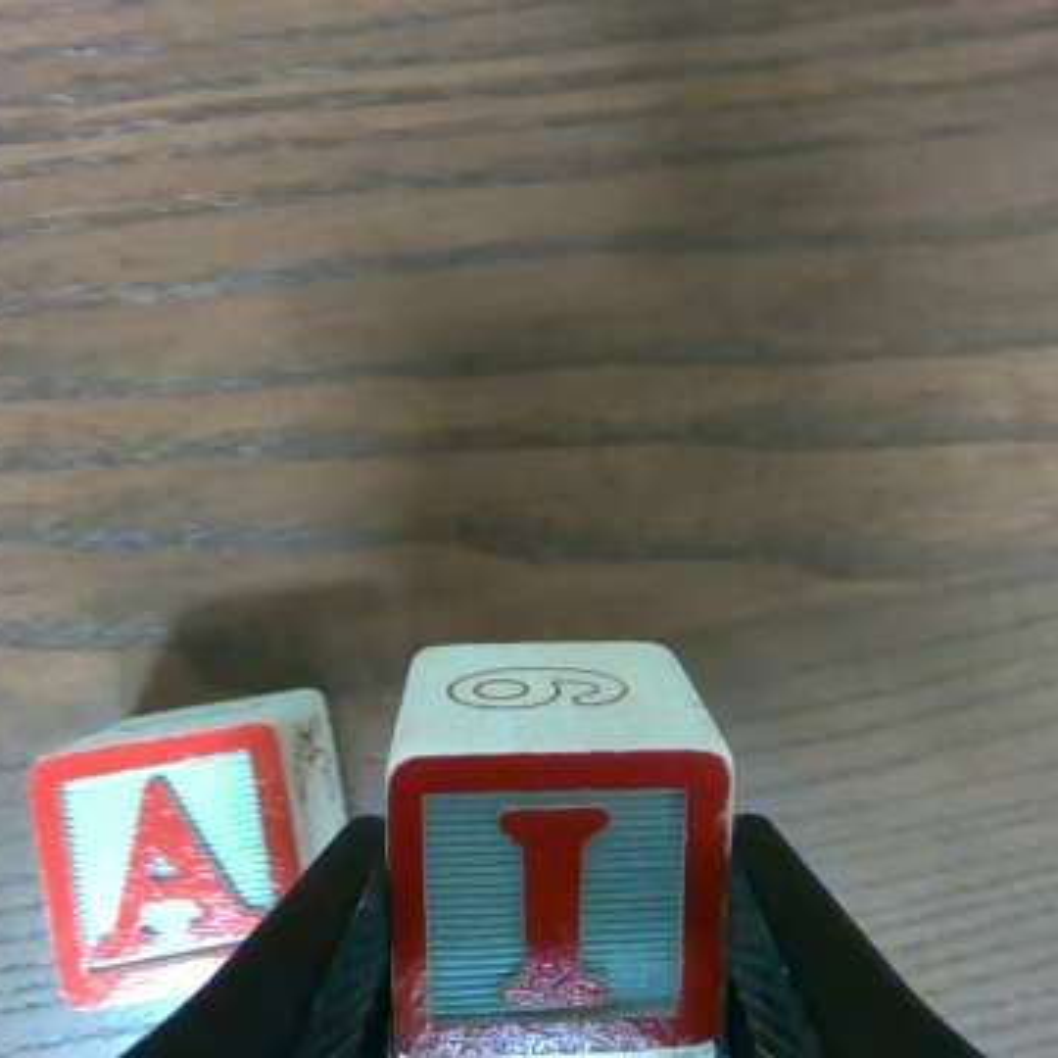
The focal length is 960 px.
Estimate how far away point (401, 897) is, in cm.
8.0
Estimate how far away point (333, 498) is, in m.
0.143
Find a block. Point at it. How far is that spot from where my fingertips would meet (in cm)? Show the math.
Where the fingertips would meet: pixel (541, 867), depth ≈ 9.5 cm
Block: pixel (559, 762), depth ≈ 8.0 cm
Ahead = object depth − fingertip depth = 8.0 − 9.5 = -1.5 cm
Right of the fingertips ≈ 0.2 cm
Down from the fingertips ≈ -1.4 cm
Total distance = √(ahead² + right² + down²) = √((-1.5)² + 0.2² + (-1.4)²) = 2.1 cm
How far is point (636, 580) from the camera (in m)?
0.145
